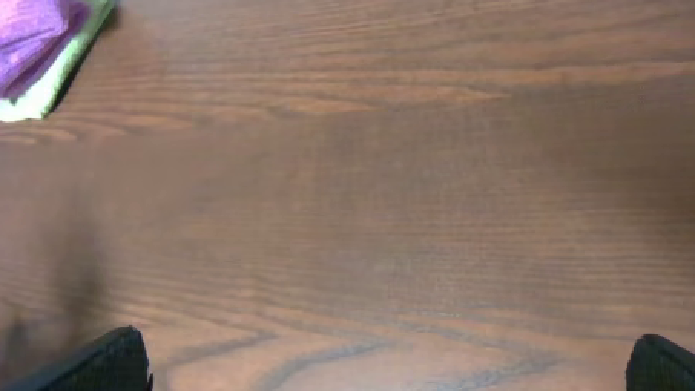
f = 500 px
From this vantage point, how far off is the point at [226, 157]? The distance from the camera to the point at [226, 157] is 44.5 cm.
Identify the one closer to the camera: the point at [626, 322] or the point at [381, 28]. Depth-wise, of the point at [626, 322] and the point at [381, 28], the nearer is the point at [626, 322].
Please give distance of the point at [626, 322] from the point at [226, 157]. A straight line from the point at [626, 322] to the point at [226, 157] would be 33.3 cm long.
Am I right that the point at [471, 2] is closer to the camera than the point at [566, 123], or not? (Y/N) N
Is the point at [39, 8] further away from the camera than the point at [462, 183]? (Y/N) Y
